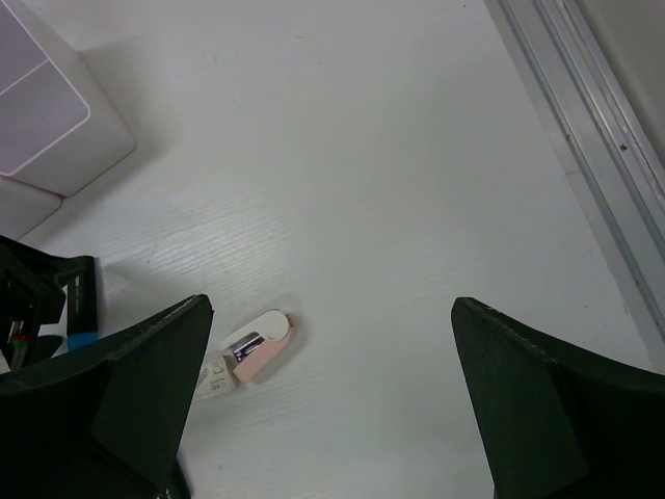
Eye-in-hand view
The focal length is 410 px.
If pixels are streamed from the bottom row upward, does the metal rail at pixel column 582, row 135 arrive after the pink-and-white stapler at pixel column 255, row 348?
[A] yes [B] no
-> A
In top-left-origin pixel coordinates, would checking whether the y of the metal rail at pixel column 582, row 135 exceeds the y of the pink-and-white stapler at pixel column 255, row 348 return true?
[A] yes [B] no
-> B
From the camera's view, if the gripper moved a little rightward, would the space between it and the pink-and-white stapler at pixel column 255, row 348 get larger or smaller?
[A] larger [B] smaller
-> A
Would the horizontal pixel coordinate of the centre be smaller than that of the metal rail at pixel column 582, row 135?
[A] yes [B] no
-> A
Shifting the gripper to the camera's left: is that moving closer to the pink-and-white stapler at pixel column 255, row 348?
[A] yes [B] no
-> A
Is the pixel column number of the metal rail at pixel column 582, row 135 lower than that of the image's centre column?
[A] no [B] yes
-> A
